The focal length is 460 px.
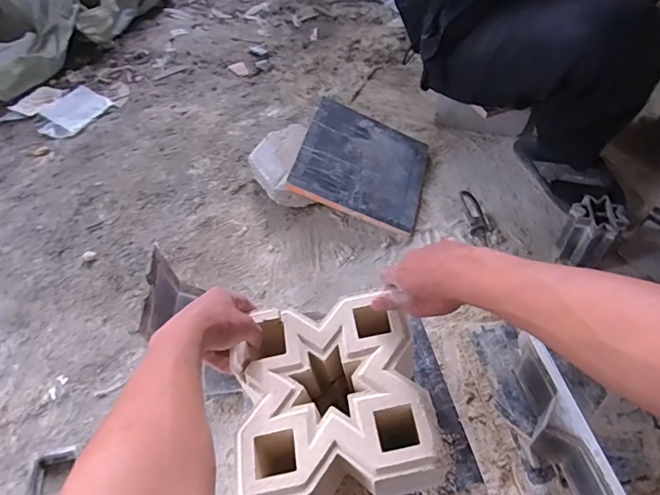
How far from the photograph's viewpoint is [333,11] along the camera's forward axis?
1.426 meters

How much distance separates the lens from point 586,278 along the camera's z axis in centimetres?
29.6

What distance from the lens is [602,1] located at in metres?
0.498

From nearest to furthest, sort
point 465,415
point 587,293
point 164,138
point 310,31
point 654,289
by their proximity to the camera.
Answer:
1. point 654,289
2. point 587,293
3. point 465,415
4. point 164,138
5. point 310,31

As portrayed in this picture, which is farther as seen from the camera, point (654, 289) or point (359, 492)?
point (359, 492)

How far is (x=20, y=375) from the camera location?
75.3cm

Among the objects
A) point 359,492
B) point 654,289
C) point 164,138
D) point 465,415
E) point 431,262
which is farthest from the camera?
point 164,138

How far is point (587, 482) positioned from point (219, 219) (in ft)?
2.420

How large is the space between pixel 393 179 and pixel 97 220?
0.600m

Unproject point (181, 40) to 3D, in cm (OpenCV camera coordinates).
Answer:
(-43.3, -60.8, 136.9)

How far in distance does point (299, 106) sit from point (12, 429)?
84.3 cm

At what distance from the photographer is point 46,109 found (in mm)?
1213

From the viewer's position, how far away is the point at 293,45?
4.367 ft

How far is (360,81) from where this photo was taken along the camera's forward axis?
1183 mm

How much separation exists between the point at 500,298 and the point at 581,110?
1.222 ft

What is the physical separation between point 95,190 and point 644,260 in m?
1.081

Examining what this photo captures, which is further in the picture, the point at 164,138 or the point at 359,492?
the point at 164,138

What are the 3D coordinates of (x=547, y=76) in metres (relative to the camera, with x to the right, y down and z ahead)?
(0.278, -0.219, 0.566)

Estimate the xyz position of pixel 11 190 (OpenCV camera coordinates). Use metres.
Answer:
(-0.685, -0.124, 1.027)

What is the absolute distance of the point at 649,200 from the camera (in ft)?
2.752

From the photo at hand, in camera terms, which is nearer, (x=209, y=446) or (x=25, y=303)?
(x=209, y=446)

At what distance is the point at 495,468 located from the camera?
1.986 feet

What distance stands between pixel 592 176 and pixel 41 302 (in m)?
1.026
